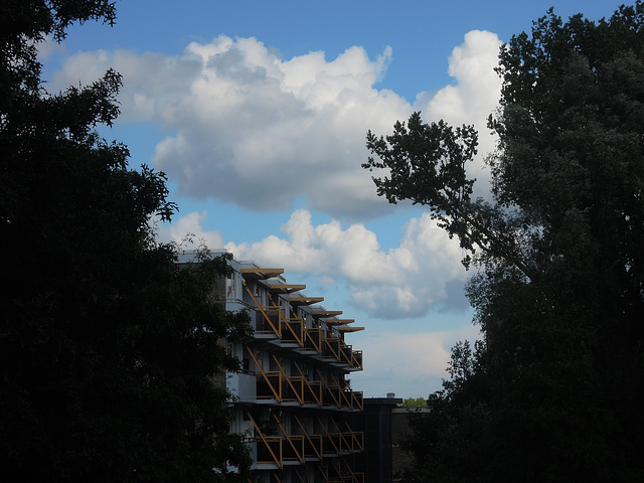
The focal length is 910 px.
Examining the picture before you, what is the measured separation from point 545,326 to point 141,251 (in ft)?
54.3

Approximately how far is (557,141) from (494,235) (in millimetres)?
4724

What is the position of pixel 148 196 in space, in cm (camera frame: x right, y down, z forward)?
(-453, -117, 2362)

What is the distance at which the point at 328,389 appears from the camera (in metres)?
62.4

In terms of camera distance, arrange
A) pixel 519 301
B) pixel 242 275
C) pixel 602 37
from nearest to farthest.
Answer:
pixel 519 301, pixel 602 37, pixel 242 275

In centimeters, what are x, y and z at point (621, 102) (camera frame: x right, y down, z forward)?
(1215, -566, 3675)

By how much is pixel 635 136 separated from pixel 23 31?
962 inches

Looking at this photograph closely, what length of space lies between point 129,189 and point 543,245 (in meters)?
19.2

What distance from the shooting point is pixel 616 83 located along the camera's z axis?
123 feet

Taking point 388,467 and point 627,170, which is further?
point 388,467

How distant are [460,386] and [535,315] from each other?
18.0m

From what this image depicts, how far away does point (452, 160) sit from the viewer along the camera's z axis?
133ft

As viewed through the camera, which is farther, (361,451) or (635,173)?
(361,451)

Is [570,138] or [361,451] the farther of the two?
[361,451]

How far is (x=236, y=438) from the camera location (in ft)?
97.0

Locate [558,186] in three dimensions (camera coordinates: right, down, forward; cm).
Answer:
(904, -209, 3453)

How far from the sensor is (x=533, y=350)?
115 feet

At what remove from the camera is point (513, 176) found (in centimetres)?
3931

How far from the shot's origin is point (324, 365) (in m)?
68.4

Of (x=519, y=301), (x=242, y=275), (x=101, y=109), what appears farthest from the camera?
(x=242, y=275)

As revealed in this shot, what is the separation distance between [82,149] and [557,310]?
858 inches

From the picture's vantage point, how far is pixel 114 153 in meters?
21.7

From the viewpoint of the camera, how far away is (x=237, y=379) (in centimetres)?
4569
